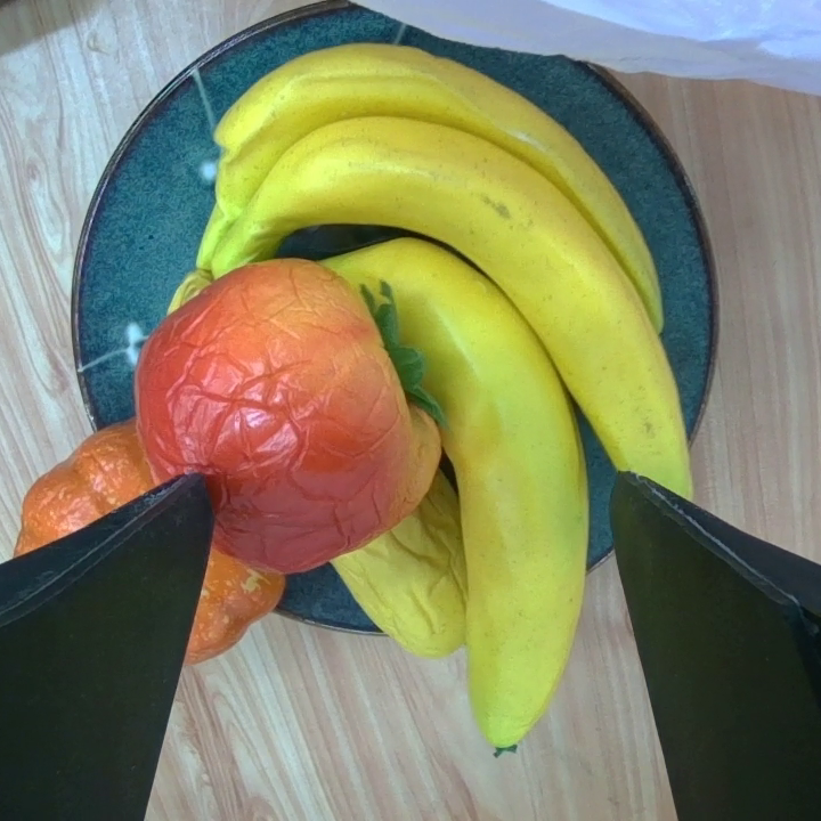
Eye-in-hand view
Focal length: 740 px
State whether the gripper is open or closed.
Open
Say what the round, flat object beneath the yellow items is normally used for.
Serving or holding food
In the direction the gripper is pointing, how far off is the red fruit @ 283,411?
Around 0.9 cm
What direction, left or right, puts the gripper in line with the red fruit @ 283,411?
Left
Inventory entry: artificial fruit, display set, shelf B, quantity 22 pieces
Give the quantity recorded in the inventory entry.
22 pieces
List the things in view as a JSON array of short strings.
["plate", "bananas", "wrinkled red fruit with green leaves", "wrinkled orange object", "white plastic-like material", "wood-grain surface", "gripper jaws"]
